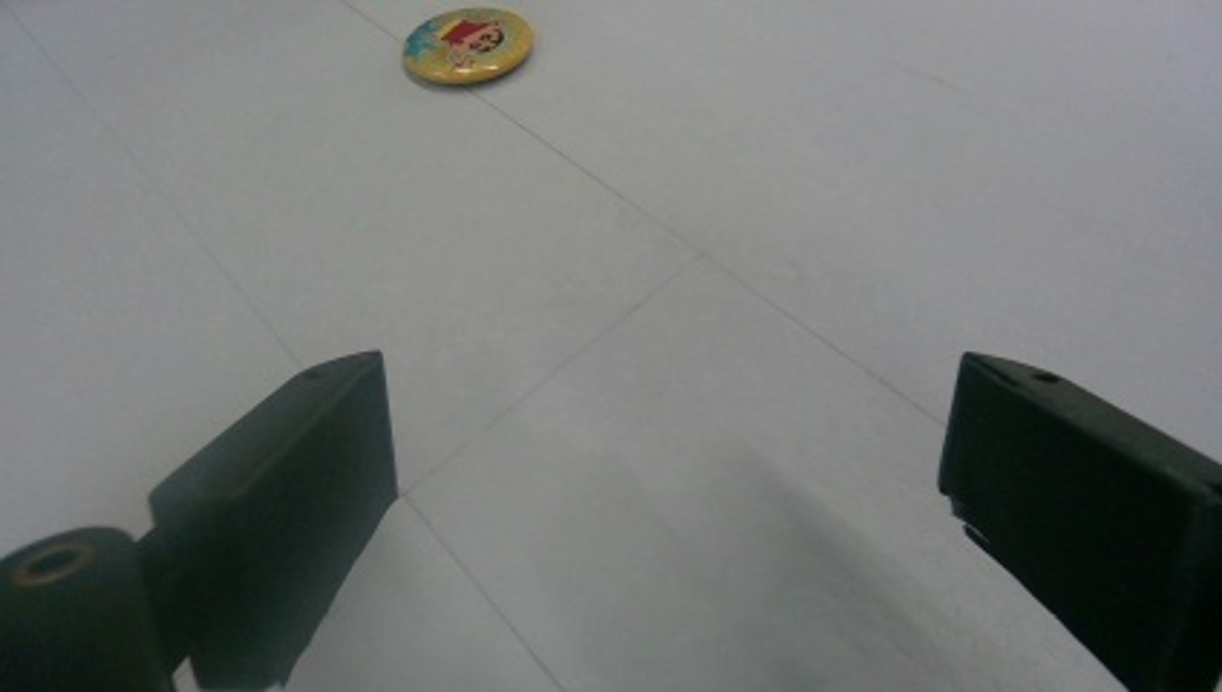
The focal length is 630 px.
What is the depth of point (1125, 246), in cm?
16.2
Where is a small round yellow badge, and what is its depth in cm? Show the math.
Position in the image: (465, 50)
Endpoints: (404, 46), (531, 46)
Apparent size = 531 − 404 = 127 px
True size ≈ 4.3 cm
Distance from the camera = focal length × true size / apparent size = 630 × 4.3 / 127 = 21.3 cm
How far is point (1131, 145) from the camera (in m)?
0.18
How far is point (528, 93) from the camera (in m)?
0.20
